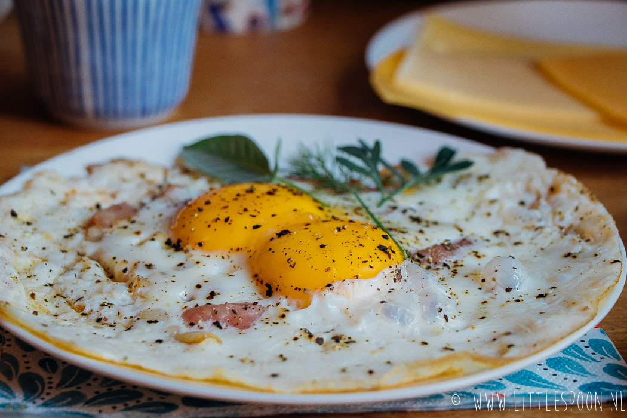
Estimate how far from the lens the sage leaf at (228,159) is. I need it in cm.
31.6
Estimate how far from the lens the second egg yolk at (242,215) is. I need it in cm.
27.3
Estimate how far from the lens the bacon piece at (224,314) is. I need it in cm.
24.5
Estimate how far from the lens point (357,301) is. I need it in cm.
25.2
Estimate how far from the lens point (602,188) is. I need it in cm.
34.1
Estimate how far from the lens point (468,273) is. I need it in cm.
26.8
